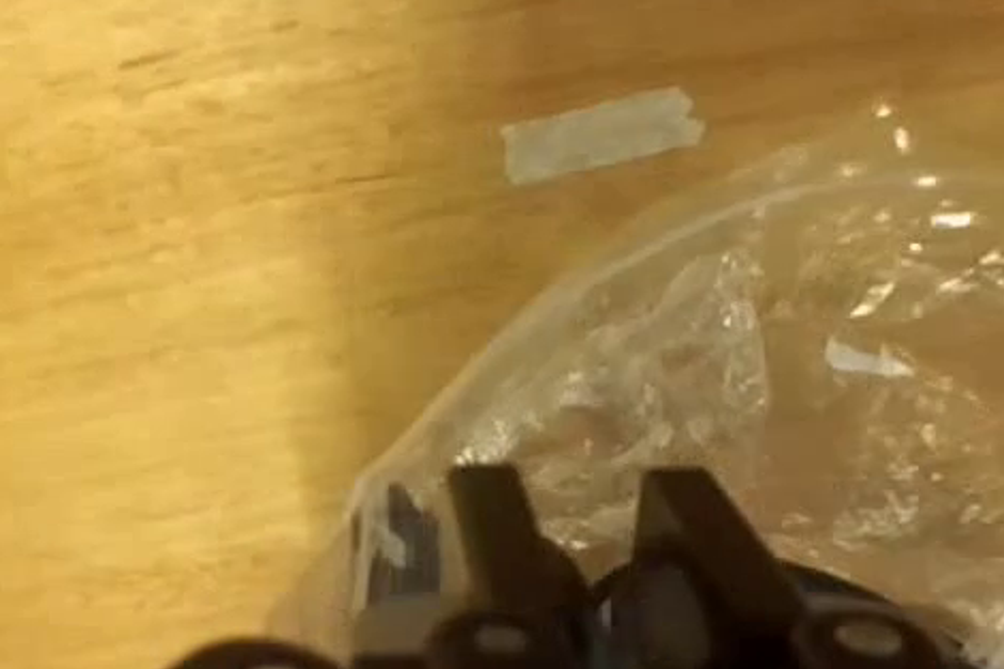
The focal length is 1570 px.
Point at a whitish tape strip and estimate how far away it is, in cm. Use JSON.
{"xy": [637, 125], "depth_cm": 33.4}
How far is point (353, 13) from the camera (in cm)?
33.4
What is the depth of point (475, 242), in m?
0.35
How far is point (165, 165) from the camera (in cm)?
34.9
